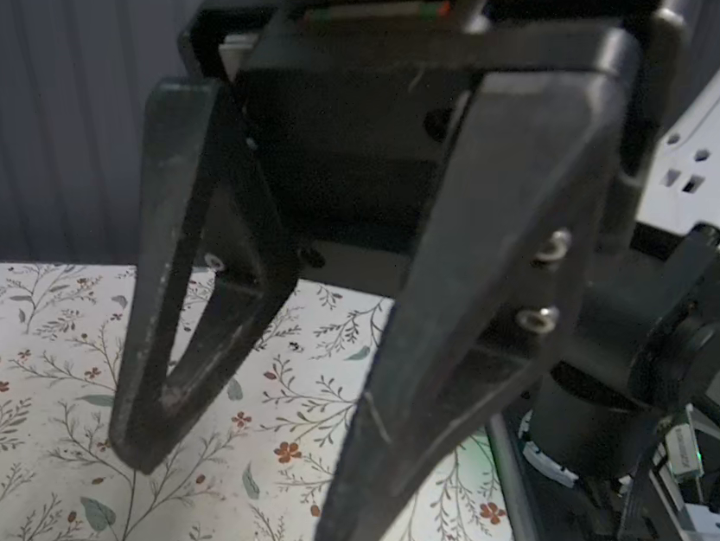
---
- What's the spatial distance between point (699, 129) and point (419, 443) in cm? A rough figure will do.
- 29 cm
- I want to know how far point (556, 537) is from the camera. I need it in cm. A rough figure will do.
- 36 cm
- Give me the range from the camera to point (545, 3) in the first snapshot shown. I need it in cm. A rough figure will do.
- 12 cm
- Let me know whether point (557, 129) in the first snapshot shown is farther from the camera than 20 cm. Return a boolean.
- false
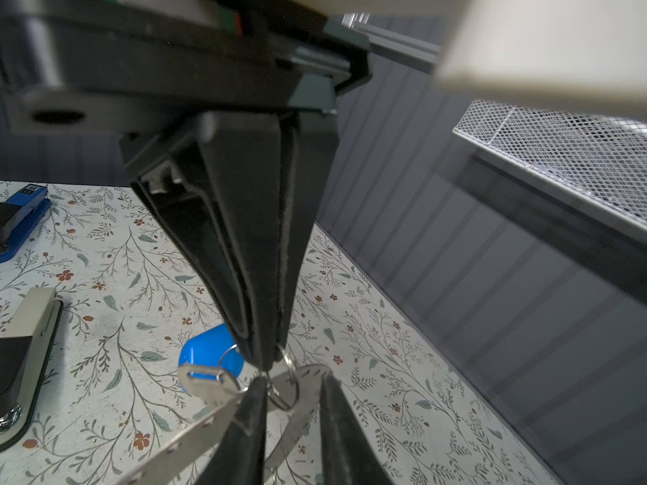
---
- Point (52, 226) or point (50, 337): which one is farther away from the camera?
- point (52, 226)
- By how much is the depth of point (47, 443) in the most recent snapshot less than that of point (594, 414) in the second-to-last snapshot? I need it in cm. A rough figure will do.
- 14 cm
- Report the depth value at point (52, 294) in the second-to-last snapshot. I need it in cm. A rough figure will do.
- 55 cm
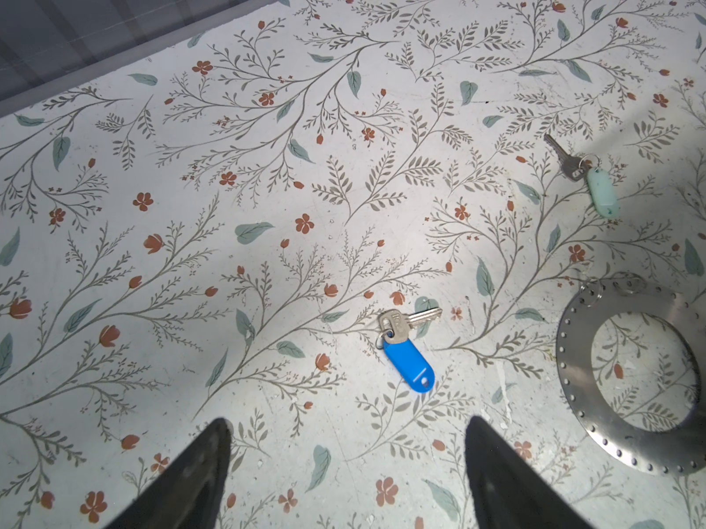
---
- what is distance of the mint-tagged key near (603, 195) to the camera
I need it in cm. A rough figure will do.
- 28 cm
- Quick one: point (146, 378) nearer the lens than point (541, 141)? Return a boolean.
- true
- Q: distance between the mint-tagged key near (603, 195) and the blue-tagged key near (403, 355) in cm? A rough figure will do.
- 24 cm
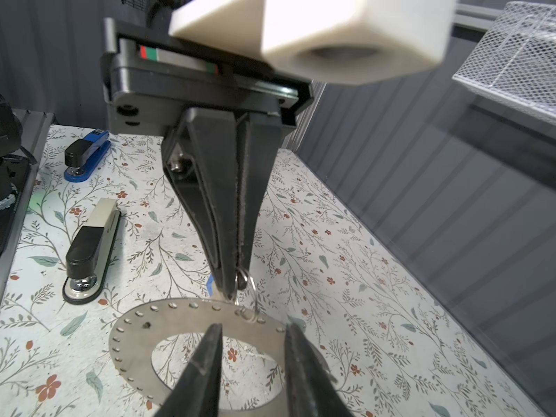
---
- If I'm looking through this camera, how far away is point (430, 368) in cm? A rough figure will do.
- 41 cm
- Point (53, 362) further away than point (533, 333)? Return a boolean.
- false
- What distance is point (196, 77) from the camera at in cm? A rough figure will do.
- 9 cm
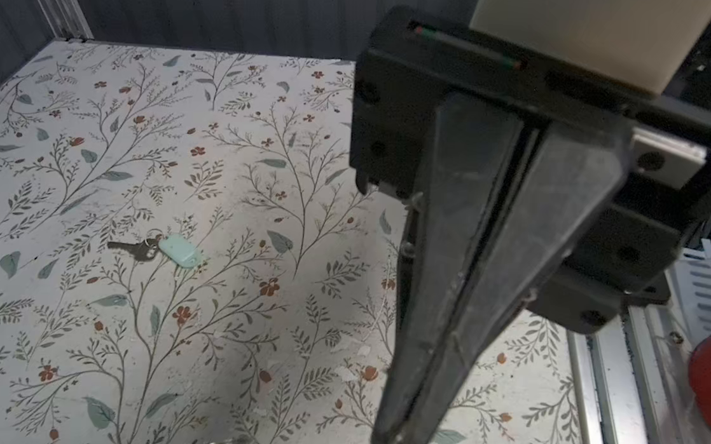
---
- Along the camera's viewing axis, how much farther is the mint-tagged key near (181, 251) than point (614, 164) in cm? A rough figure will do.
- 30 cm
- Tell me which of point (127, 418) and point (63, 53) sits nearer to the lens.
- point (127, 418)
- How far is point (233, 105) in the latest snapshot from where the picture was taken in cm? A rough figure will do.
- 56 cm
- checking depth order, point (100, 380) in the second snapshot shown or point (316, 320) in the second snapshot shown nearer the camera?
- point (100, 380) in the second snapshot shown
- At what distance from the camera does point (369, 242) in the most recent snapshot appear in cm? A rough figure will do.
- 41 cm
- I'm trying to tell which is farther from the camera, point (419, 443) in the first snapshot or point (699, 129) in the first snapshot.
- point (699, 129) in the first snapshot
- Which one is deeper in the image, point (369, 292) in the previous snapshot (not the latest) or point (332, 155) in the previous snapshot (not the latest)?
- point (332, 155) in the previous snapshot (not the latest)
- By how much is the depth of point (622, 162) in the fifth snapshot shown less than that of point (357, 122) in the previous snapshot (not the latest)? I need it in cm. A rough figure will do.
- 63 cm
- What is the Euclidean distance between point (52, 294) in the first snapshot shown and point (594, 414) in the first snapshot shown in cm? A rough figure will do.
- 48 cm
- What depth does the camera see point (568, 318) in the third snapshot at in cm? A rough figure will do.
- 25 cm
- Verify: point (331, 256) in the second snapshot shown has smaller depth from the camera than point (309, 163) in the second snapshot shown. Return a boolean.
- false
